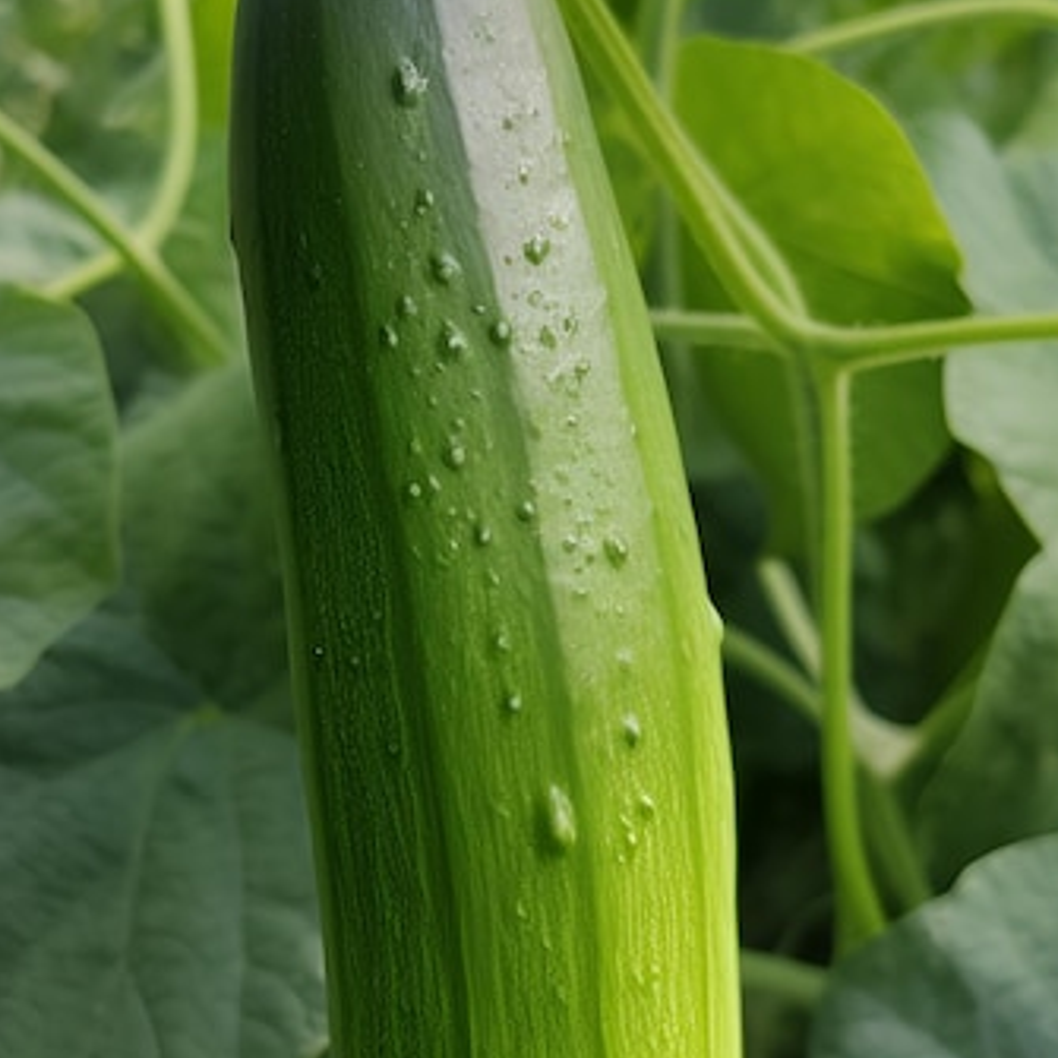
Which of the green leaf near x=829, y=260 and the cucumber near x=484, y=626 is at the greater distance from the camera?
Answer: The green leaf
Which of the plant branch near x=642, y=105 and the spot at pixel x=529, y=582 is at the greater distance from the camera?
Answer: The plant branch near x=642, y=105
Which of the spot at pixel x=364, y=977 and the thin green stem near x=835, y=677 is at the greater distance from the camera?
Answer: The thin green stem near x=835, y=677
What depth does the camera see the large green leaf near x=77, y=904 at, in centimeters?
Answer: 39.1cm
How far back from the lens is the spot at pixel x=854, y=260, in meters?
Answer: 0.423m
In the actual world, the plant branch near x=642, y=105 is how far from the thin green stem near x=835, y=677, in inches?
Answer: 3.4in
